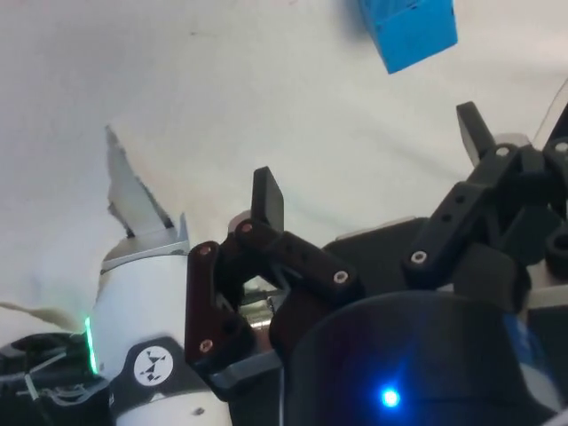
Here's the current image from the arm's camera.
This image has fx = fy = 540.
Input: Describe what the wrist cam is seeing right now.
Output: A black two-finger gripper fills the lower part of the view, over a whitish surface with a blue block near the top edge. At the lower left there's a white cylindrical part with a black band and a round white logo, next to a thin green light.
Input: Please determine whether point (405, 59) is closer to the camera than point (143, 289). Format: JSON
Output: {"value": true}
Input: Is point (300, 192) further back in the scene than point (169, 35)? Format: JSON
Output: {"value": true}
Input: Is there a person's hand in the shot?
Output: No, there's no hand in view.
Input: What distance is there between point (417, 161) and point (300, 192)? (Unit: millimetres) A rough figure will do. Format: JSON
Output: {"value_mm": 125}
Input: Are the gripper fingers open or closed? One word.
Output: Open
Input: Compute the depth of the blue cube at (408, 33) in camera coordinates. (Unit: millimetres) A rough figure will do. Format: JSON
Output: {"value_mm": 341}
